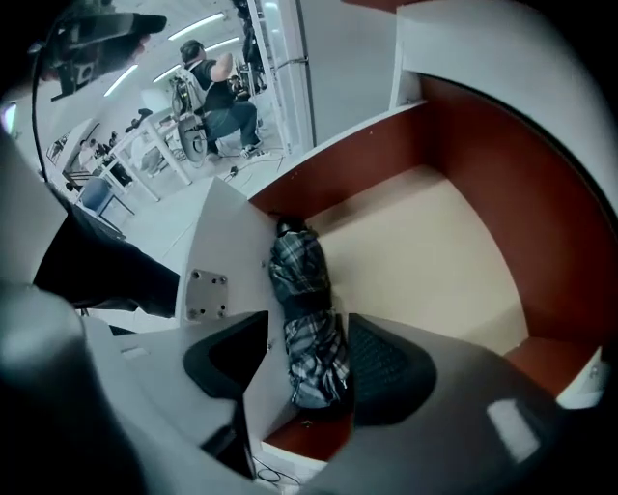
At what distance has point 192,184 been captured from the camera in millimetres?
1510

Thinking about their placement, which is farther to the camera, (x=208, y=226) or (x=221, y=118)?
(x=221, y=118)

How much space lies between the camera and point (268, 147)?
1532 mm

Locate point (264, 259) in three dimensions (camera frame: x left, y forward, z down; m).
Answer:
(0.058, 0.204, 0.030)

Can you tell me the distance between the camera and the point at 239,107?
1.174 meters

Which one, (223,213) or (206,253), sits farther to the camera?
(223,213)

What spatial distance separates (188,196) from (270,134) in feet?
4.227

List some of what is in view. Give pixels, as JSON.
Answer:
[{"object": "open wooden drawer", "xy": [435, 252]}, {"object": "person", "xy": [217, 92]}, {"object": "folded plaid umbrella", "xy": [307, 310]}]

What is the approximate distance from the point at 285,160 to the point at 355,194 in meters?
1.368

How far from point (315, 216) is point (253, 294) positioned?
17.3cm

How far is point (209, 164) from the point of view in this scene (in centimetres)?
162.9

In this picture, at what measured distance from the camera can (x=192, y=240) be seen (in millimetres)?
121

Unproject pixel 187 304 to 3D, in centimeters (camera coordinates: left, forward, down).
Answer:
(9.5, 9.5, 5.3)

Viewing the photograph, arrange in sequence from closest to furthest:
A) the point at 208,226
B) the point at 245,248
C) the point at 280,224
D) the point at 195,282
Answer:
1. the point at 195,282
2. the point at 208,226
3. the point at 245,248
4. the point at 280,224

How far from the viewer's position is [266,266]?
8.06 inches

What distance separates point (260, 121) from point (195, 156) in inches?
42.12

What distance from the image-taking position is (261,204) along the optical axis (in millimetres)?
227

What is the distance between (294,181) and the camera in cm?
19.8
